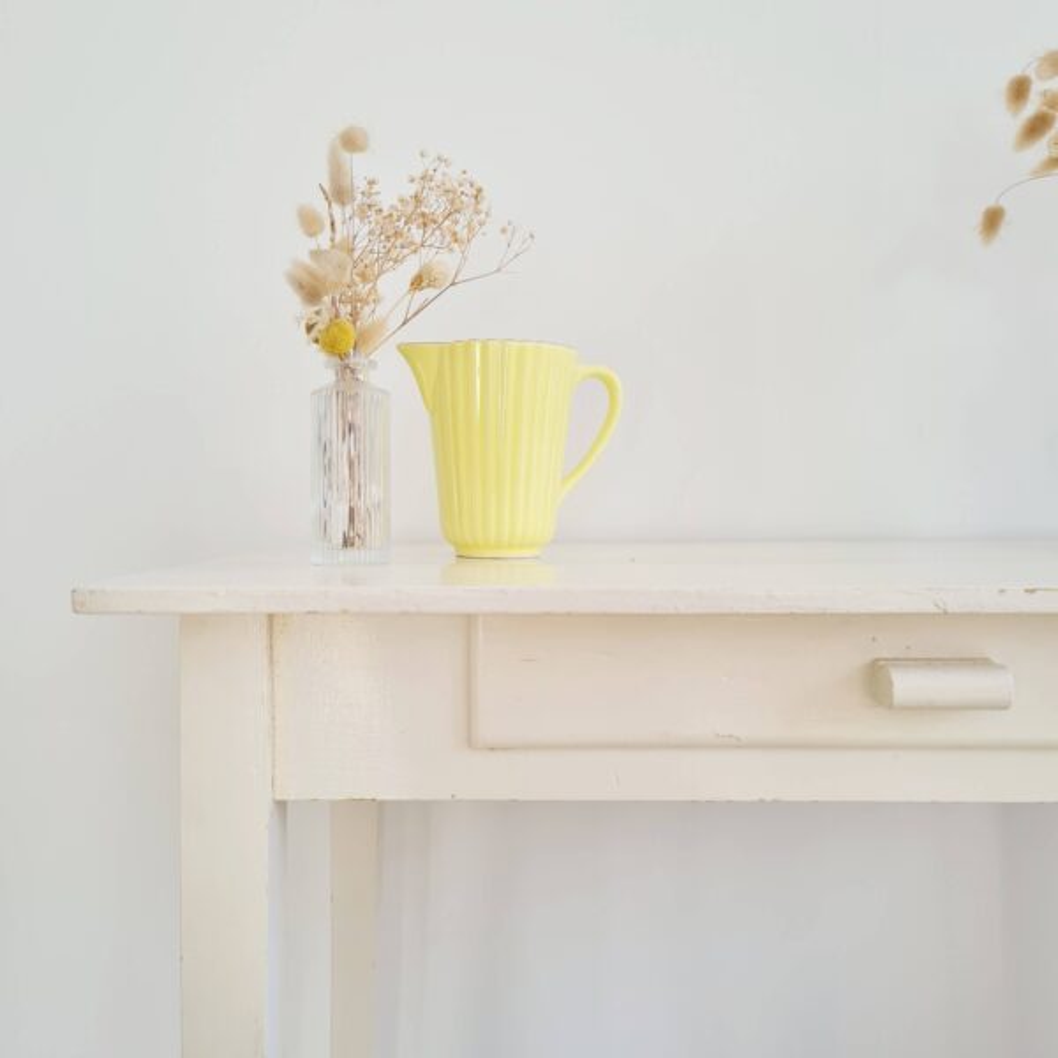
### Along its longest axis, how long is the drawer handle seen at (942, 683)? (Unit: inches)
3.1

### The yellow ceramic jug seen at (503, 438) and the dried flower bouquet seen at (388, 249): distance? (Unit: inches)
6.2

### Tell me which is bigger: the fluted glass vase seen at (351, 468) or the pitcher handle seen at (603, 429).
fluted glass vase

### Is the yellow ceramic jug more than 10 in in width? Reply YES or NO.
NO

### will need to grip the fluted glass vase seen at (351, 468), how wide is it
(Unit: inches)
2.1

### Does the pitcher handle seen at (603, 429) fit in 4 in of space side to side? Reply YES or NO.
YES

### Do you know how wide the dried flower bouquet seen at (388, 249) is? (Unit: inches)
6.2

